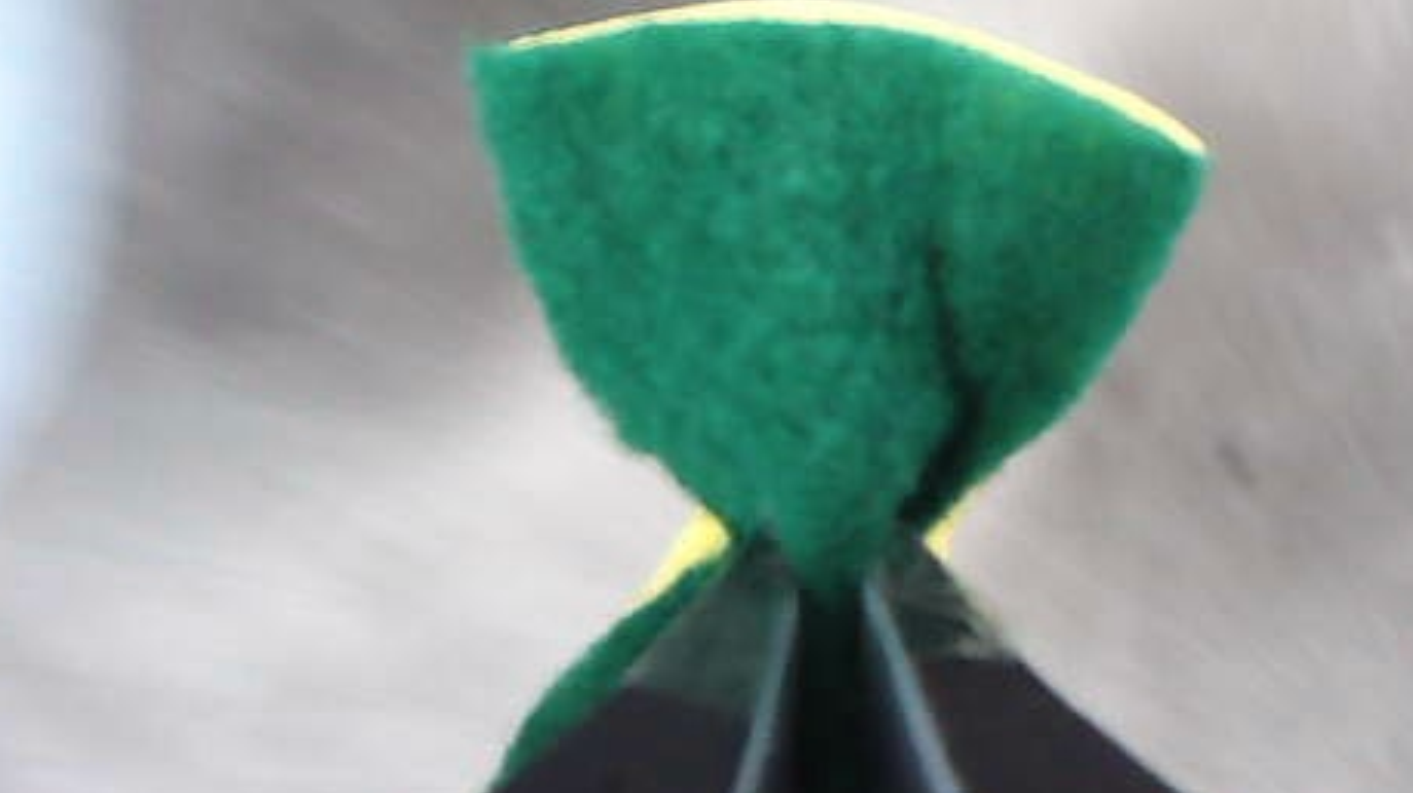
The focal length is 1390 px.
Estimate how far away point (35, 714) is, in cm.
26.0
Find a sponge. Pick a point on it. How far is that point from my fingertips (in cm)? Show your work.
Where the fingertips would meet: pixel (828, 558), depth ≈ 13.4 cm
Sponge: pixel (837, 245), depth ≈ 12.5 cm
Forward = object depth - fingertip depth = 12.5 - 13.4 = -0.9 cm
Right of the fingertips ≈ 0.1 cm
Down from the fingertips ≈ -3.0 cm
Distance = sqrt(forward^2 + right^2 + down^2) = sqrt((-0.9)^2 + 0.1^2 + (-3.0)^2) = 3.1 cm
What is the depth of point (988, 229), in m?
0.129
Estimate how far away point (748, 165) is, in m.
0.127
